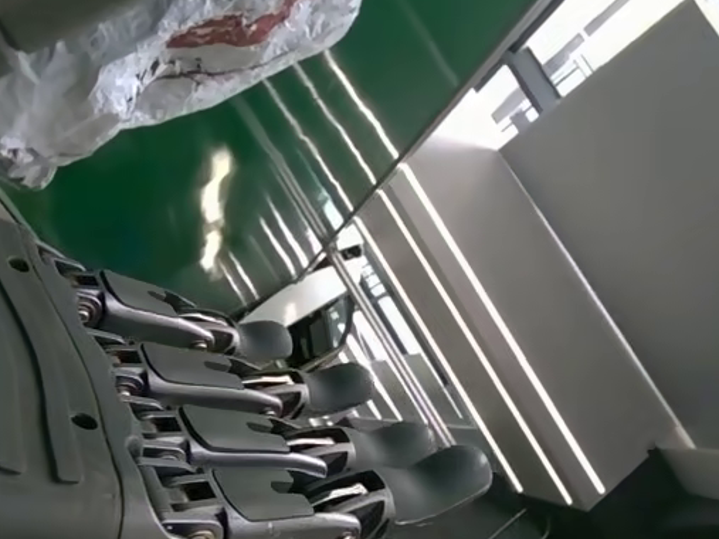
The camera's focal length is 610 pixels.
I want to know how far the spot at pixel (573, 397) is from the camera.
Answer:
About 3.55 m.
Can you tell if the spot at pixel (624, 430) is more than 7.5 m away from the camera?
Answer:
No.
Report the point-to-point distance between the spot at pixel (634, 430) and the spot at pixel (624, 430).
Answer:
About 0.06 m.
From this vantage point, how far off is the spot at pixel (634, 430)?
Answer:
About 3.54 m.
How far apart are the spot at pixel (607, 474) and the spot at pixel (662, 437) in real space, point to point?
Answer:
About 0.39 m.
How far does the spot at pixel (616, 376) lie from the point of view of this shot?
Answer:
About 3.57 m.
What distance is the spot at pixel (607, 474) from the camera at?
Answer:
About 3.51 m.
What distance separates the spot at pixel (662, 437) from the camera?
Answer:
About 3.54 m.
